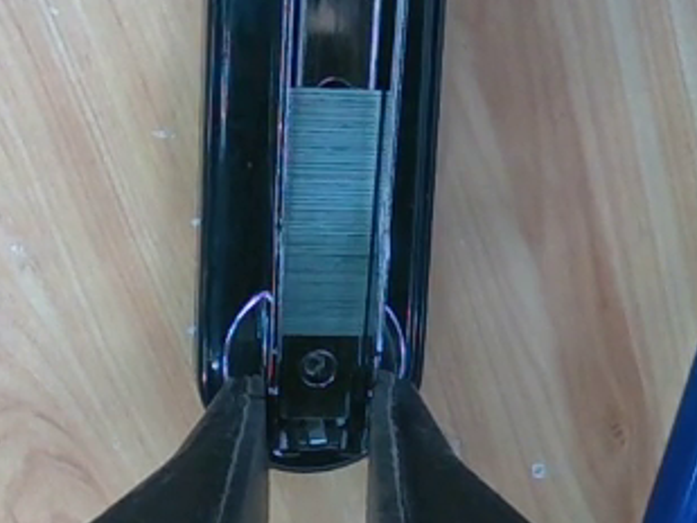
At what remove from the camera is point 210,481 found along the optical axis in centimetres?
9.9

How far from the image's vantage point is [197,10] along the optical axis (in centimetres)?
14.3

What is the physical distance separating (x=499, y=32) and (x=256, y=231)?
5.0 centimetres

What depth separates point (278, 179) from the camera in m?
0.13

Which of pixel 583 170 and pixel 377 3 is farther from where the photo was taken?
pixel 583 170

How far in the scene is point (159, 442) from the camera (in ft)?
0.53

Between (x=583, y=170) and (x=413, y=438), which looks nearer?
(x=413, y=438)

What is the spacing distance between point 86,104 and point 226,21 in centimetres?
2.8

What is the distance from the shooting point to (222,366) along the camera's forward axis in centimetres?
14.5

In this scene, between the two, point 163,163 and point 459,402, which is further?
point 459,402

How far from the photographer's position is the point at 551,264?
6.49 inches

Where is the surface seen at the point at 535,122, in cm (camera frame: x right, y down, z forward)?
(3.0, -2.2, 15.7)

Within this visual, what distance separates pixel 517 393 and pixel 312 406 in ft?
0.15

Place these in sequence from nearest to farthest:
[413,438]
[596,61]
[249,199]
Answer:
[413,438], [249,199], [596,61]

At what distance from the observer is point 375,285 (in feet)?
0.44

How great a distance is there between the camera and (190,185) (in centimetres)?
15.0

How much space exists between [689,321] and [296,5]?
0.305ft

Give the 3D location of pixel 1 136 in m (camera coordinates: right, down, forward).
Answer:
(-0.052, -0.019, 0.142)

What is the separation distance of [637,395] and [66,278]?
0.333 feet

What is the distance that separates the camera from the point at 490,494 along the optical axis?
3.84 inches

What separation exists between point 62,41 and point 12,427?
0.06 meters

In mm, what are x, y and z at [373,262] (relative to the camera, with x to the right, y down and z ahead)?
(3, 0, 134)

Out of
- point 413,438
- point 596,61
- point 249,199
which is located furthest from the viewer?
point 596,61
